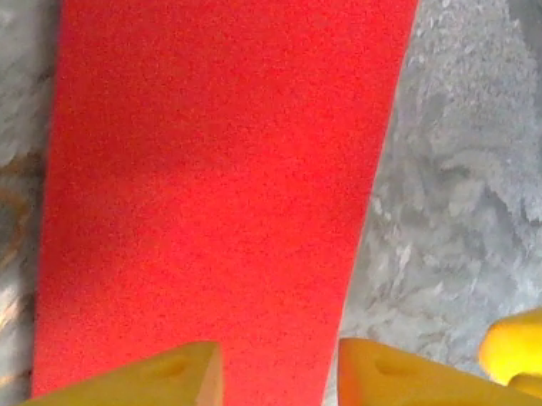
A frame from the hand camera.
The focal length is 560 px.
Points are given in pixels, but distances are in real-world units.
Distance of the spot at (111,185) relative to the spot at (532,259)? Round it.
24 centimeters.
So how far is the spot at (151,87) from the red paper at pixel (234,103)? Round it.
2 centimeters.
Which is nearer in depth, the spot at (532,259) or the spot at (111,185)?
The spot at (111,185).
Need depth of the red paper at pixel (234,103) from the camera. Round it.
12 centimeters.
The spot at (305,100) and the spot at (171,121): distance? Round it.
4 centimeters.
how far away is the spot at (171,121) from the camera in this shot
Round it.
11 centimeters.
